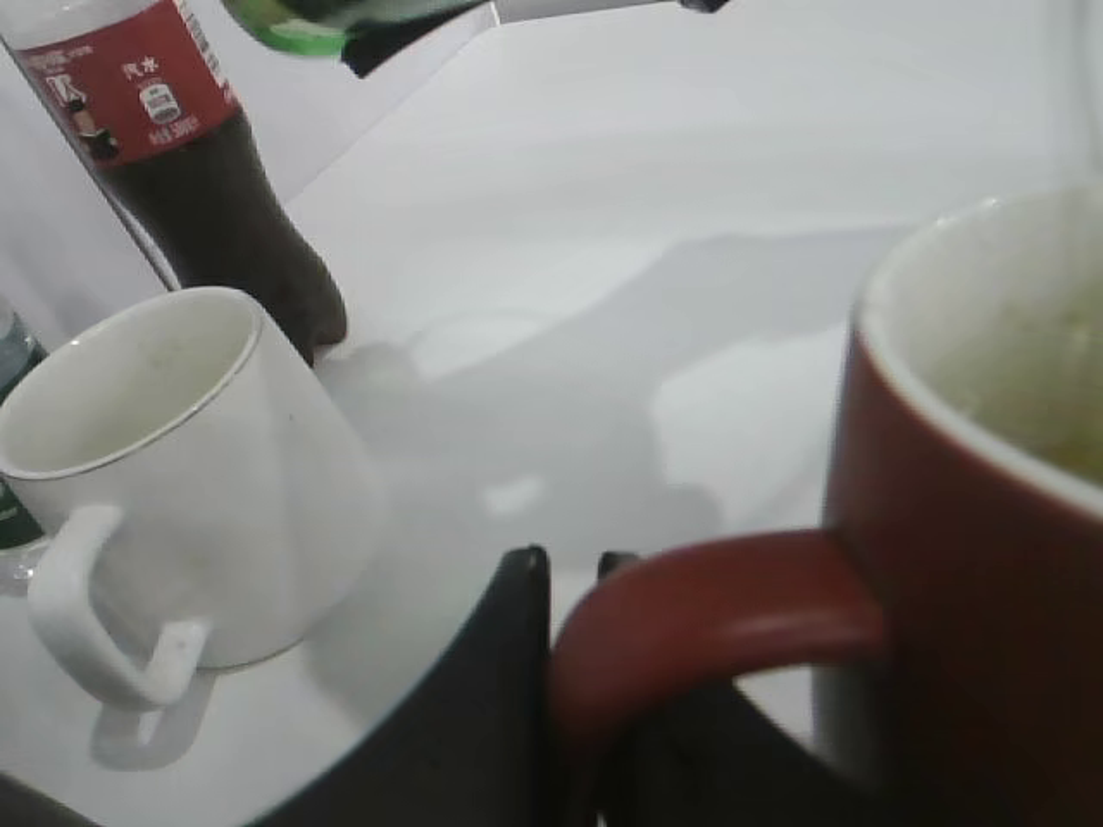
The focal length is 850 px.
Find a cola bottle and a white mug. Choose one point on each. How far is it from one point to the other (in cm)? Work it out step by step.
Cola bottle: at (190, 164), depth ≈ 32.8 cm
White mug: at (181, 474), depth ≈ 22.8 cm
Difference across the image ≈ 11.6 cm
Depth difference = 32.8 - 22.8 = 10.0 cm
Distance = √(difference across the image² + depth difference²) = √(11.6² + 10.0²) = 15.3 cm
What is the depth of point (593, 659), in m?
0.074
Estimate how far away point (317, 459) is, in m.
0.263
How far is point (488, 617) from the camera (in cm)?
9.6
